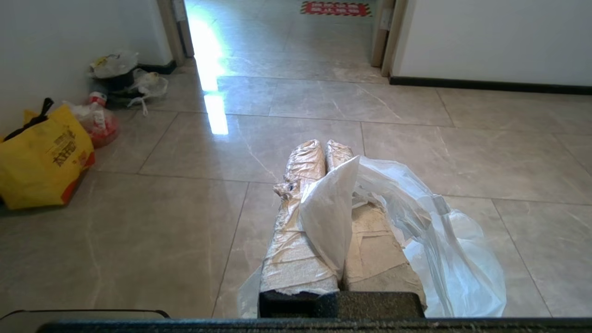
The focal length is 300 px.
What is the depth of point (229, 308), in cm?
72.9
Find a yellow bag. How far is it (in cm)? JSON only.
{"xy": [46, 156], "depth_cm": 88.8}
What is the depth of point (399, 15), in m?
1.434
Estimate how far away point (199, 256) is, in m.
0.831
